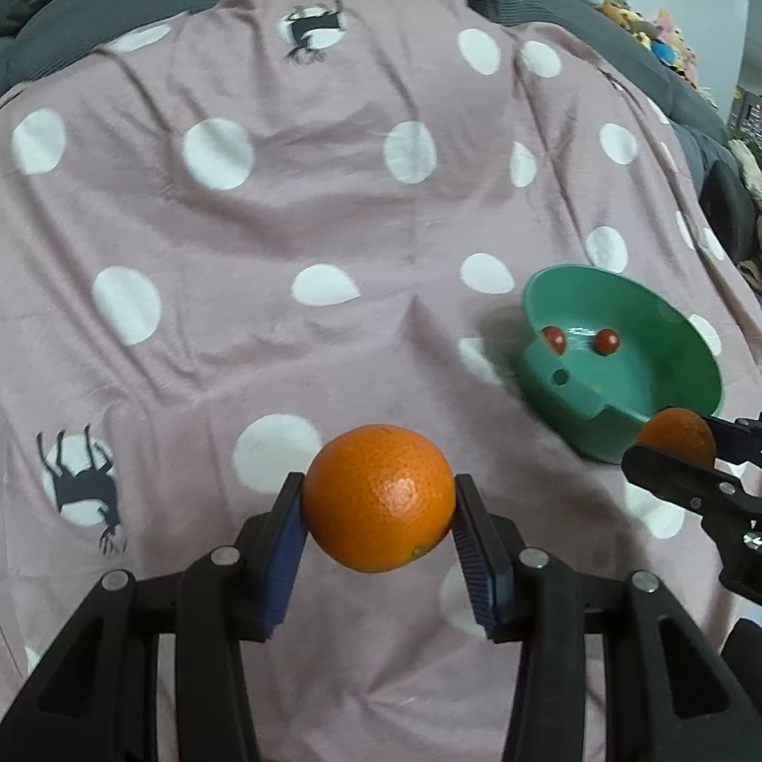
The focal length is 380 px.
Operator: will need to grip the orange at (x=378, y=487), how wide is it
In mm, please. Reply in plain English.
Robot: Something like 42 millimetres.
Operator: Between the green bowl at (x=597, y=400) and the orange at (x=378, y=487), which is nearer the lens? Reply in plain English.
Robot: Closer: the orange
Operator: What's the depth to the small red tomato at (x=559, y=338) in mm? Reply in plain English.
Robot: Roughly 334 millimetres from the viewpoint.
